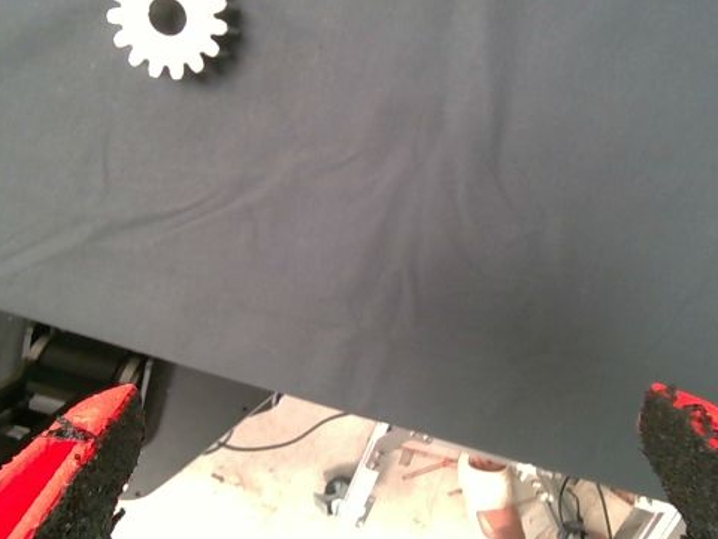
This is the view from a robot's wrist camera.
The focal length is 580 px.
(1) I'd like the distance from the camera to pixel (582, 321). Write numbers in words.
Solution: thirty-three centimetres
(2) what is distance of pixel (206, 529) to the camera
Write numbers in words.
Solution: one hundred forty-nine centimetres
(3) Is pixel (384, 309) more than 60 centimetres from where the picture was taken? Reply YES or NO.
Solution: NO
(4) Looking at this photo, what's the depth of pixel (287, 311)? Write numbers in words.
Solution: thirty-one centimetres
